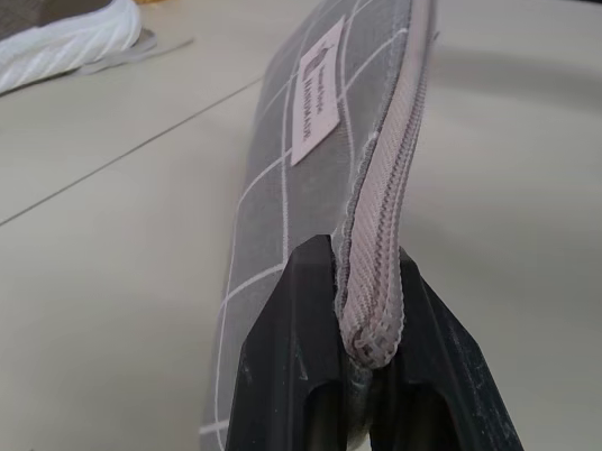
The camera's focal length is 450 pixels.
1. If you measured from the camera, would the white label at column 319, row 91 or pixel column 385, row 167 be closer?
pixel column 385, row 167
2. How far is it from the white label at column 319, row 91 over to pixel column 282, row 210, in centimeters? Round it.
4
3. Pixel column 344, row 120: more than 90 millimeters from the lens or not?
Yes.
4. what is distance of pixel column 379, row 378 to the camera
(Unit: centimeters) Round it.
6
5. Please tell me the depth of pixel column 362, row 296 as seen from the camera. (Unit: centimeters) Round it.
6
